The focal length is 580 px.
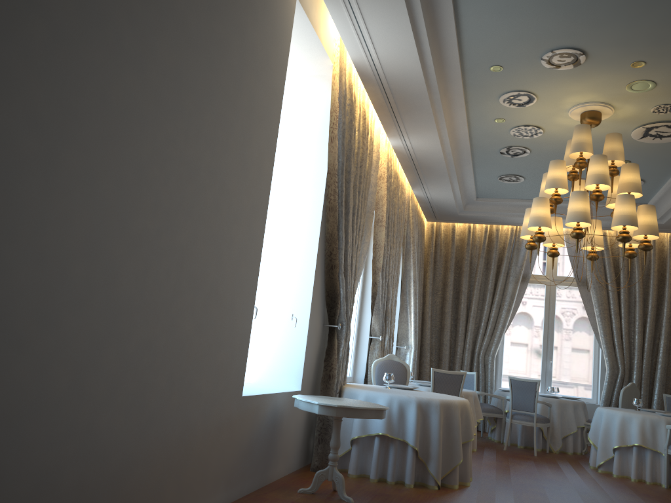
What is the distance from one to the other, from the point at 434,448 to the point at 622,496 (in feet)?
7.64

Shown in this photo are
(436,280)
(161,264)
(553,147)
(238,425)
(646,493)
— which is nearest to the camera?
(161,264)

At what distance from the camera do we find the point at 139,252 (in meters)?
3.00

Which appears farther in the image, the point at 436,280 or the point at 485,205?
the point at 436,280

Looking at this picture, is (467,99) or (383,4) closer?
(383,4)

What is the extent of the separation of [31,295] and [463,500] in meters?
4.23

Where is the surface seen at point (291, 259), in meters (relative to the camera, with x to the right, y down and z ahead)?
(-0.44, 0.08, 5.91)

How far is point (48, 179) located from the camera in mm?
2382

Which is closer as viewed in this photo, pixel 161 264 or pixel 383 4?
pixel 161 264

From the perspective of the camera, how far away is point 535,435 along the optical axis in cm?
865

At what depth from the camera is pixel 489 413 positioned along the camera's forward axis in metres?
9.60

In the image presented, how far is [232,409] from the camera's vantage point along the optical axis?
4.19 metres

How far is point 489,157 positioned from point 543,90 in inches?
89.8

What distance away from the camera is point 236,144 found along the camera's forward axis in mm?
3994

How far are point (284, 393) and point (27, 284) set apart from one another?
320 cm

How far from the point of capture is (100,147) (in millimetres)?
2671

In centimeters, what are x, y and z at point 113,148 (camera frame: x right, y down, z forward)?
(-105, -49, 276)

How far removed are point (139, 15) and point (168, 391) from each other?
2.03 m

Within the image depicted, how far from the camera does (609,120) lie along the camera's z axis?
7107 mm

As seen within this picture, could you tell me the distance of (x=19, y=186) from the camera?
7.36 ft

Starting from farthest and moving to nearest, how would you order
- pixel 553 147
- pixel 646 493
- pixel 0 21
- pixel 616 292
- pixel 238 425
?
1. pixel 616 292
2. pixel 553 147
3. pixel 646 493
4. pixel 238 425
5. pixel 0 21

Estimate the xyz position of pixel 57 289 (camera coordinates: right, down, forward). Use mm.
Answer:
(-1179, 160, 2468)

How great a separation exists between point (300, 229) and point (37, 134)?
3.74 meters
